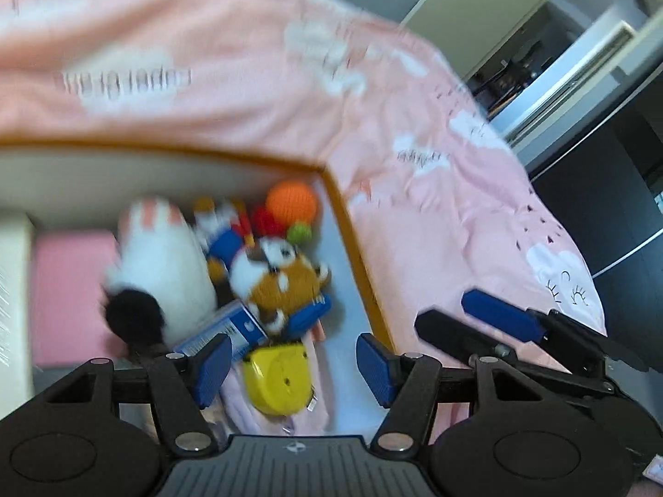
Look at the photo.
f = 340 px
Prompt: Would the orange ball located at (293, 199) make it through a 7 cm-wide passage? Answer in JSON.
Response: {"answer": true}

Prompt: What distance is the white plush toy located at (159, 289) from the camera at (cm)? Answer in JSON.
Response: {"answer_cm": 19.6}

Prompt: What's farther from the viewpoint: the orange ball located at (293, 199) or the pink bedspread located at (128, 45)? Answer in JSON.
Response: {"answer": "pink bedspread"}

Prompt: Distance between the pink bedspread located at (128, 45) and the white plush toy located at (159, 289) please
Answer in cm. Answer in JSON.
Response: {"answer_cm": 33.5}

